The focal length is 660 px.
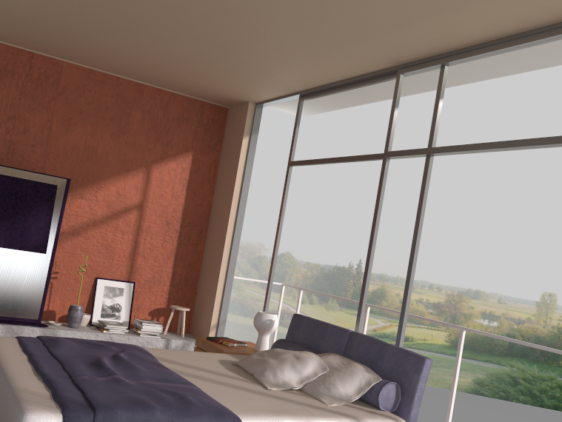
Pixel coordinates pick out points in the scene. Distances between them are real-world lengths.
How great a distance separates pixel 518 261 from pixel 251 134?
58.9ft

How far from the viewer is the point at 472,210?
77.7ft

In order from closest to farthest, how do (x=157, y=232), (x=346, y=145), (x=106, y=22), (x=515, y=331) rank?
(x=106, y=22)
(x=157, y=232)
(x=515, y=331)
(x=346, y=145)

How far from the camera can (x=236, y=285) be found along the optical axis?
82.0ft

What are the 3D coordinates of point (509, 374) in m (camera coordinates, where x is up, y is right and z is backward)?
(-5.79, 8.10, -22.90)

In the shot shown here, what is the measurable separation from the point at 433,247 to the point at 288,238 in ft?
17.7

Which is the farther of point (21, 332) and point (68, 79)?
point (68, 79)

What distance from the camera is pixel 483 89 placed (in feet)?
78.9

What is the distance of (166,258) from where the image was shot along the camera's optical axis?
315 inches

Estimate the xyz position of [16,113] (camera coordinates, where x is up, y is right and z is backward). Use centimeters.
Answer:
(104, -283, -718)

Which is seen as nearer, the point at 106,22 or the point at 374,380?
the point at 374,380

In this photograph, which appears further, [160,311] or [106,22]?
[160,311]

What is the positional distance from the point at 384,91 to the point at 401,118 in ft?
60.8

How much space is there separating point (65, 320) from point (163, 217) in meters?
1.63

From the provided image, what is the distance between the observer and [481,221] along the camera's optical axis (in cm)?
2359

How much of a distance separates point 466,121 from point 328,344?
2061 centimetres

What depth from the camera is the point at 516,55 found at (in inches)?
191

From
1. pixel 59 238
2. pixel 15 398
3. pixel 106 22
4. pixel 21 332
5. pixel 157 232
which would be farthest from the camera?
pixel 157 232

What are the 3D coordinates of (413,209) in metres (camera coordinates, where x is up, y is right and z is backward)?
(0.04, 4.88, -24.07)

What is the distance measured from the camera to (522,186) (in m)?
23.5

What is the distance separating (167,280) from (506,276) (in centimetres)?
1800

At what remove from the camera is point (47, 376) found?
3420 millimetres

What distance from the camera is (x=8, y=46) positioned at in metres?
7.13
